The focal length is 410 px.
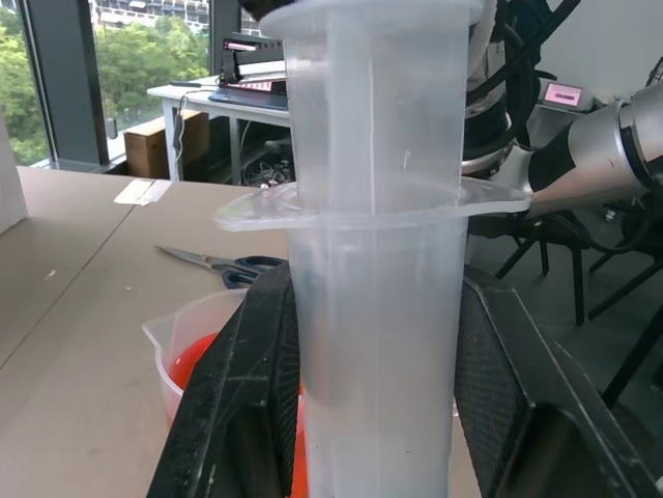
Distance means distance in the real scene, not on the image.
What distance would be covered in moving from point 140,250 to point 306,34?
0.460m

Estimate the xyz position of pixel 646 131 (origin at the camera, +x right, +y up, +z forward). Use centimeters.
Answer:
(20.5, 7.7, 26.2)

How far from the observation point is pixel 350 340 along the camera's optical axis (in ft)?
0.257

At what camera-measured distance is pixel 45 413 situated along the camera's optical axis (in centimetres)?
27.6

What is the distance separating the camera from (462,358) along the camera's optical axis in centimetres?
8.2

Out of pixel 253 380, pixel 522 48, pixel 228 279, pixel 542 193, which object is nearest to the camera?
pixel 253 380

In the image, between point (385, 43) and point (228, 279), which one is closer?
point (385, 43)

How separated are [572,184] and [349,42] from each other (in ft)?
0.979

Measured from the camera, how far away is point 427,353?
0.079 meters

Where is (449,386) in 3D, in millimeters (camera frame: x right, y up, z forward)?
(24, -29, 85)

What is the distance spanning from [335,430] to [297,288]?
1.25 inches

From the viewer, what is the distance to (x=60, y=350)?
0.328m

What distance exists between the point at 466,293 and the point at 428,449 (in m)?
0.036

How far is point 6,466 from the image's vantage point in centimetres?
24.1

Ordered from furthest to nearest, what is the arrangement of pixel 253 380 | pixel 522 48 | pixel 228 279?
pixel 228 279 → pixel 522 48 → pixel 253 380

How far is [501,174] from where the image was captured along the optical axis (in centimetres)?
33.4

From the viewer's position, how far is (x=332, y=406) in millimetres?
85

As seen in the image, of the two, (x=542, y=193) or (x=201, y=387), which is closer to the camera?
(x=201, y=387)

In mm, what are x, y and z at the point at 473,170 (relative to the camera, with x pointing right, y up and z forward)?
(108, 60, 311)

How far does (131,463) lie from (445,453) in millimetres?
244

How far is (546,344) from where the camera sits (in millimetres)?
64

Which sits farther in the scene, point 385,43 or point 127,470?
point 127,470

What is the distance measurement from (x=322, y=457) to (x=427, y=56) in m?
0.084
